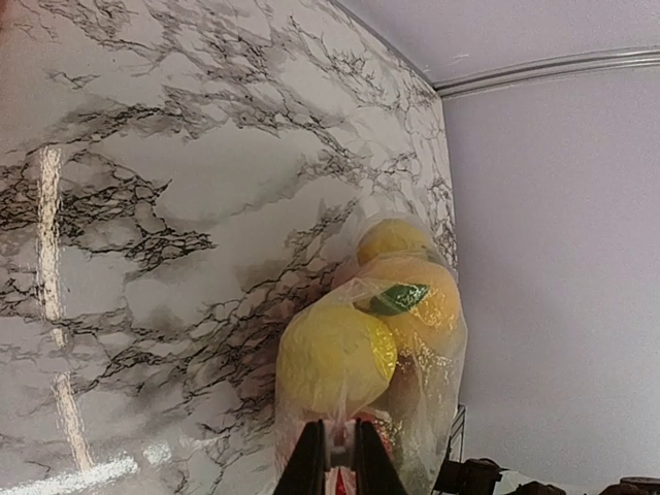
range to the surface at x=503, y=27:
18.4 in.
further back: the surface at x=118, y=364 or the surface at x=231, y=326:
The surface at x=231, y=326.
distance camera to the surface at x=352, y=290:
8.9 in.
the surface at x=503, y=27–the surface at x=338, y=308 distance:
22.6 in.
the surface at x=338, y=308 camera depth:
8.2 in.
